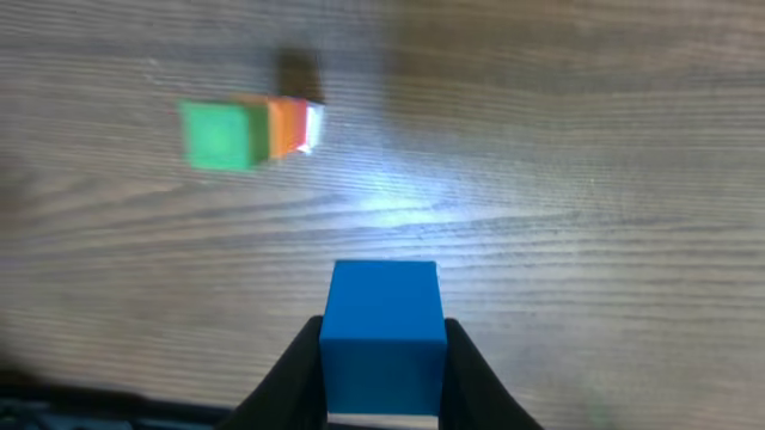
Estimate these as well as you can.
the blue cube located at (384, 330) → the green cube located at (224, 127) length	114 millimetres.
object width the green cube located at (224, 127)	33 millimetres.
